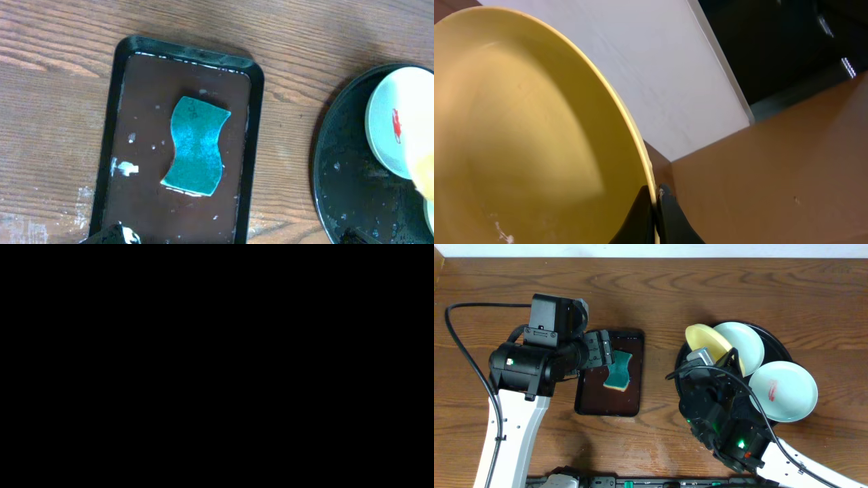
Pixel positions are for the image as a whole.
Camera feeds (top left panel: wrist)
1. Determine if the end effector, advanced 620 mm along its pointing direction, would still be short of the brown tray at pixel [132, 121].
no
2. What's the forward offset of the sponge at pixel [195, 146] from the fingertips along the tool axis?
239 mm
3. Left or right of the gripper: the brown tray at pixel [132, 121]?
left
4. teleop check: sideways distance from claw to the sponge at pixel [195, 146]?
left by 48 mm
